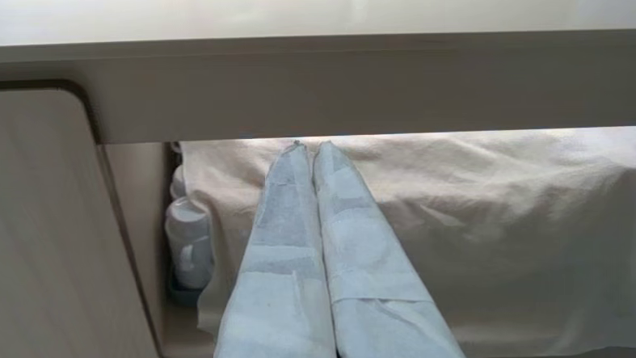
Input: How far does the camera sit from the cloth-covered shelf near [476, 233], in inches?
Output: Its depth is about 30.2 inches.
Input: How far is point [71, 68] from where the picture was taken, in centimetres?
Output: Maybe 41.1 centimetres.
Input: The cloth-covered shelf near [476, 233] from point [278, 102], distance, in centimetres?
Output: Looks like 42.9 centimetres.
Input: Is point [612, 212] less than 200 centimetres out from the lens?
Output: Yes.
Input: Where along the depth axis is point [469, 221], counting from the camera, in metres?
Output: It's 0.763 metres away.
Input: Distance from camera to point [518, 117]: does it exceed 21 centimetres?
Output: Yes.
